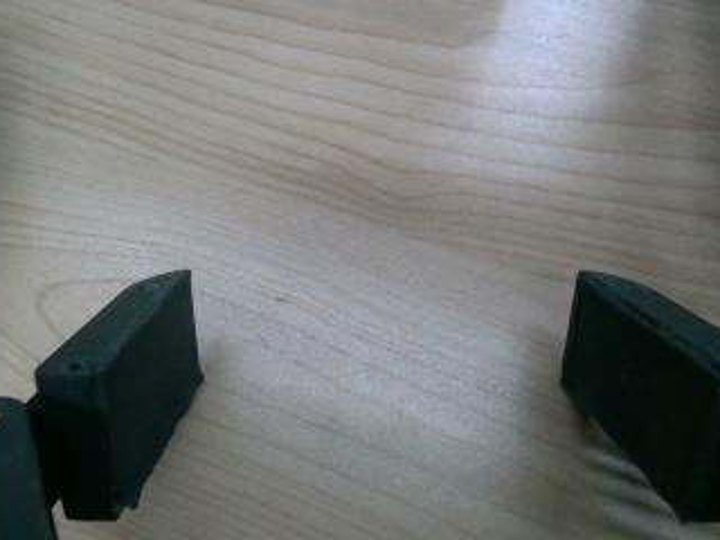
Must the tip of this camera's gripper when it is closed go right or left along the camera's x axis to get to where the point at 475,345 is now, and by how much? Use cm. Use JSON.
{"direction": "right", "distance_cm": 2.1}

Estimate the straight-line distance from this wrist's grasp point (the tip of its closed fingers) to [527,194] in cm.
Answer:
4.8

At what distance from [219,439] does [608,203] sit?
0.107m

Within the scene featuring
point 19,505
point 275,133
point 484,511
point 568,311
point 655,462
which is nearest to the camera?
point 19,505

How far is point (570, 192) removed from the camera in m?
0.127

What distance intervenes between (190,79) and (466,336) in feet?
0.356

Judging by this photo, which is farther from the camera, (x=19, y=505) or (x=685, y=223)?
(x=685, y=223)

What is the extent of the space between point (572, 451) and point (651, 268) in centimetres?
4.9

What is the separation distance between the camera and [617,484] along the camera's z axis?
0.306ft

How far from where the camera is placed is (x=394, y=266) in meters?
0.114

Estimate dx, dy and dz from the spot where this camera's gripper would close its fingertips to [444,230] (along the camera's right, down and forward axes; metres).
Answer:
(0.016, -0.016, 0.007)

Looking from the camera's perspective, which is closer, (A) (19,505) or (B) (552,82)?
(A) (19,505)

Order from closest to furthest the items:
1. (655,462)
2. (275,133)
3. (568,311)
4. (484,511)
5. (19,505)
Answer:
(19,505), (655,462), (484,511), (568,311), (275,133)

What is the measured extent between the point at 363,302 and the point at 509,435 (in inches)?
1.58

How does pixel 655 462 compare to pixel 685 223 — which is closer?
pixel 655 462

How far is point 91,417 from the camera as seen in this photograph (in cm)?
5.9

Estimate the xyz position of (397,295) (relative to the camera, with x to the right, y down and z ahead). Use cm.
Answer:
(0.8, 0.6, 11.1)

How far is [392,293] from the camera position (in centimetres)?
11.1

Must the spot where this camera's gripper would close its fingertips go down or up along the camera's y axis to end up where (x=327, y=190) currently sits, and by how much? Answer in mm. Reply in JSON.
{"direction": "up", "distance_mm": 27}

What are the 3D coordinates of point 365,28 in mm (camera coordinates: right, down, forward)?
(2, -78, 157)

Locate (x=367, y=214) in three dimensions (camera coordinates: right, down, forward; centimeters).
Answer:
(0.2, -1.4, 12.1)

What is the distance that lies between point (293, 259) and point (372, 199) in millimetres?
26

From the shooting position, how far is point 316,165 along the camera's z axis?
128 mm

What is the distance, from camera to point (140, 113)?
0.136m

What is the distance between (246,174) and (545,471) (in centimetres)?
9.6

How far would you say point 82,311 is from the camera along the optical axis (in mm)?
106

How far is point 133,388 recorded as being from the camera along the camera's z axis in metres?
0.066
